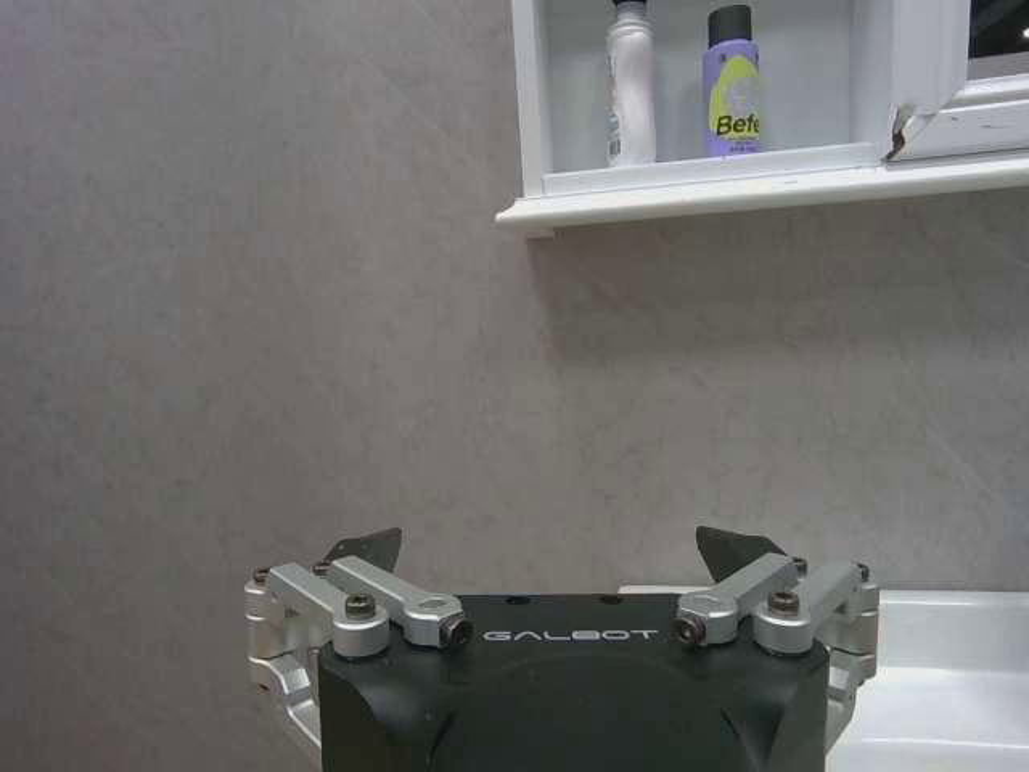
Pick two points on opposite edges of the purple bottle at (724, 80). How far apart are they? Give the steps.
Physical span ≈ 4.3 cm
Opposite edges: (703, 81), (758, 79)
Apparent span = √((758 - 703)² + (81 - 79)²) = 55 px
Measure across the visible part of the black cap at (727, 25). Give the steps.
Physical span ≈ 3.3 cm
Opposite edges: (709, 25), (751, 25)
Apparent span = 751 - 709 = 42 px
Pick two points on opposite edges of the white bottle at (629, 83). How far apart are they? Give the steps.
Physical span ≈ 3.4 cm
Opposite edges: (611, 83), (651, 83)
Apparent span = 651 - 611 = 40 px
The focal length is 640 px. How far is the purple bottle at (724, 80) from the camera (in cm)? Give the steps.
Distance from the camera = focal length · physical span / apparent span = 640 · 4.3 / 55 = 50.0 cm
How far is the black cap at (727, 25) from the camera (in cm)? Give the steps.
Distance from the camera = focal length · physical span / apparent span = 640 · 3.3 / 42 = 50.3 cm
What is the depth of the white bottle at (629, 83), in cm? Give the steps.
Distance from the camera = focal length · physical span / apparent span = 640 · 3.4 / 40 = 54.4 cm
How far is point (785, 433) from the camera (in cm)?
62.4
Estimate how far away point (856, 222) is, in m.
0.580
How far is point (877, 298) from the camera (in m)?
0.587
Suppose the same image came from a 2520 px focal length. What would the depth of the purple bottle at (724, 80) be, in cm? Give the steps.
Distance from the camera = focal length · physical span / apparent span = 2520 · 4.3 / 55 = 197.0 cm
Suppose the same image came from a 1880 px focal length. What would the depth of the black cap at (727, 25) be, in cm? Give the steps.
Distance from the camera = focal length · physical span / apparent span = 1880 · 3.3 / 42 = 147.7 cm
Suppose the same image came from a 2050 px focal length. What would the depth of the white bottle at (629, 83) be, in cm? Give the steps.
Distance from the camera = focal length · physical span / apparent span = 2050 · 3.4 / 40 = 174.2 cm
